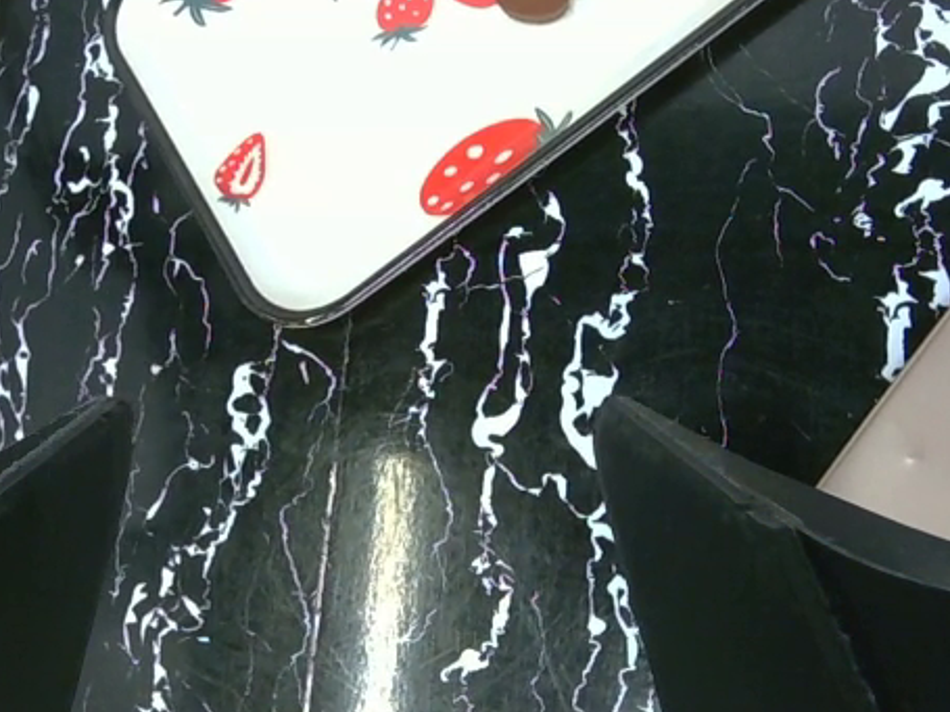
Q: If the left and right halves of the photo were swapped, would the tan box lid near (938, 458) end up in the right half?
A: no
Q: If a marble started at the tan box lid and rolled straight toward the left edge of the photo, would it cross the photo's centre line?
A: yes
